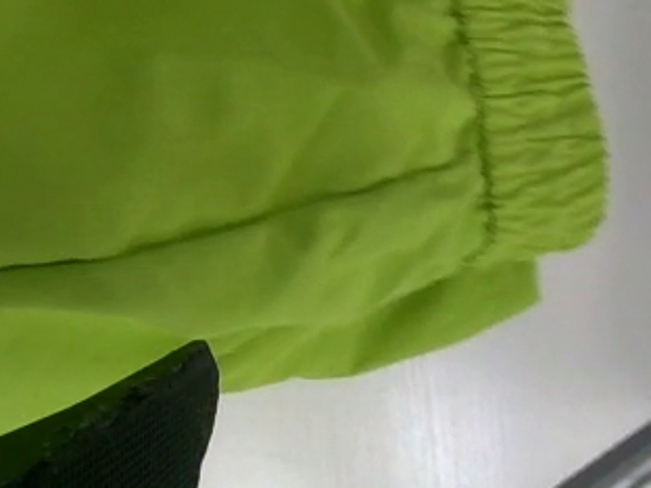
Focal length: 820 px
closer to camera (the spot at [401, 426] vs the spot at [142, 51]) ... spot at [142, 51]
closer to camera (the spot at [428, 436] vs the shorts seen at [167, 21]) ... shorts seen at [167, 21]
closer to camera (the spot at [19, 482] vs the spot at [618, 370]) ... spot at [19, 482]
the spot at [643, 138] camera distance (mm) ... 360
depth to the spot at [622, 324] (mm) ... 398
